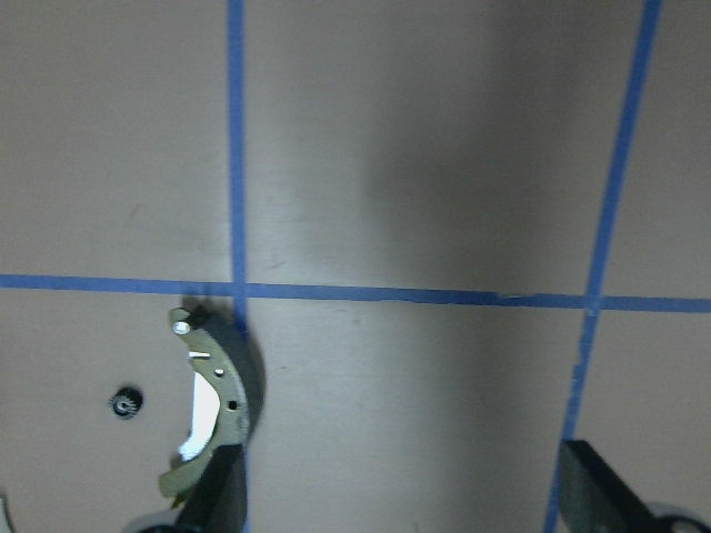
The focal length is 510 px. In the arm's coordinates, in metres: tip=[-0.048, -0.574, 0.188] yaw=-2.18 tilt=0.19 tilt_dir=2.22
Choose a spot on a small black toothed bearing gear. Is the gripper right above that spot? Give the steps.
Small black toothed bearing gear: pixel (127, 402)
Going straight down, the gripper lands at: (393, 274)
Gap right in the picture: about -0.191 m
Gap up in the picture: about -0.093 m
Picture right, in the arm's axes = (cos(yaw), sin(yaw)) = (cos(-2.18), sin(-2.18)) = (-0.572, -0.820)
Picture up, in the arm's axes = (-sin(yaw), cos(yaw)) = (0.820, -0.572)
Move = gap right * picture right + gap up * picture up = -0.191 * (-0.572, -0.820) + (-0.093) * (0.820, -0.572) = (0.033, 0.210) m
Goal = tip + move = (-0.048, -0.574) + (0.033, 0.210) = (-0.015, -0.364) m
Distance to move = sqrt(0.033^2 + 0.210^2) = 0.213 m
Lined up (within 0.02 m)? 0.213 >= 0.02, so no
